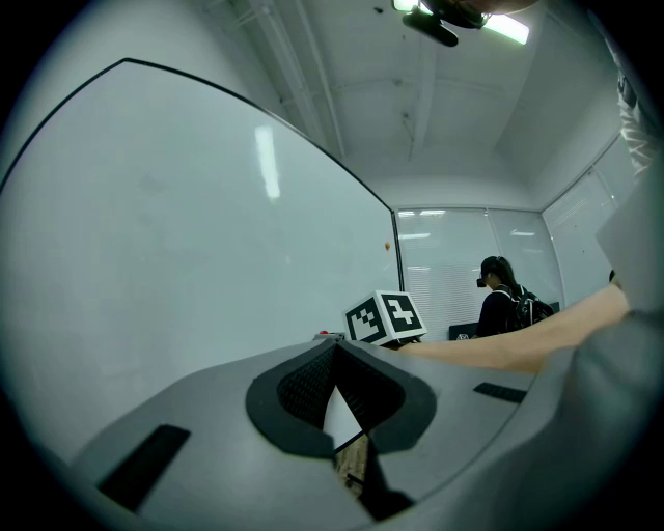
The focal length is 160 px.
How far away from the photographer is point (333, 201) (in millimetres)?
440

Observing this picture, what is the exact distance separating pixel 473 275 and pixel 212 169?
2.241m

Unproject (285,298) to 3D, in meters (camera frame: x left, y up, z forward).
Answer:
(0.088, -0.063, 0.276)

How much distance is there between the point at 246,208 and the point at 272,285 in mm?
146

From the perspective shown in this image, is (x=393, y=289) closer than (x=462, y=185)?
Yes

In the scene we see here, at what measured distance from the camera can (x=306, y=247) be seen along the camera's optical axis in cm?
33.6

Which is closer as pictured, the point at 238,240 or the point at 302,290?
the point at 238,240

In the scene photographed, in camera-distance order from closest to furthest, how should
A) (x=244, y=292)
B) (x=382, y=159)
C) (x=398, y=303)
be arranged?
(x=398, y=303), (x=244, y=292), (x=382, y=159)

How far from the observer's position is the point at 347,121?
1734 millimetres

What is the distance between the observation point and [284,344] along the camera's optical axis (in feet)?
0.833

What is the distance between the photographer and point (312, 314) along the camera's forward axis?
0.311m

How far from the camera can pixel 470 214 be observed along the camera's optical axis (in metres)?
1.595

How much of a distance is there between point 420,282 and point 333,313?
158.5cm

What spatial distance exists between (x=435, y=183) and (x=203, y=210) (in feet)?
8.095

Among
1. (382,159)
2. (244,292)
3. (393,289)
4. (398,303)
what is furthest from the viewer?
(382,159)

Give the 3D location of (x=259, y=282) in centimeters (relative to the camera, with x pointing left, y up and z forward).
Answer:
(12.5, -3.1, 24.7)

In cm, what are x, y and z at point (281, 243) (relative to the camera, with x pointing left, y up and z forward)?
(10.1, 4.0, 29.3)

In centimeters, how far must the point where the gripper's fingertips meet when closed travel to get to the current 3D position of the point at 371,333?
7.2

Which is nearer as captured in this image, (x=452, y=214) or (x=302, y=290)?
(x=302, y=290)

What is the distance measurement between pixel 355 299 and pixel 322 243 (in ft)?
0.586

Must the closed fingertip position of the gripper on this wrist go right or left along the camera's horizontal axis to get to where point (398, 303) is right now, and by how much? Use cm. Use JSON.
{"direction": "right", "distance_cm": 7.4}

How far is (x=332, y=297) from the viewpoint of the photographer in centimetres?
36.2

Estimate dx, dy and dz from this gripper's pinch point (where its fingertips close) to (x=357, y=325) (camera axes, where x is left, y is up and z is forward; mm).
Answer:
(-21, -23, 77)

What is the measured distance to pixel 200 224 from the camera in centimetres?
19.1

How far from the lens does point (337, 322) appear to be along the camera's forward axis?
1.175 feet

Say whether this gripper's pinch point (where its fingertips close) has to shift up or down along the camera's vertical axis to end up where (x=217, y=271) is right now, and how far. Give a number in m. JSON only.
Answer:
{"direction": "up", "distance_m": 0.043}

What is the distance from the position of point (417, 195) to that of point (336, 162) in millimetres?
1782
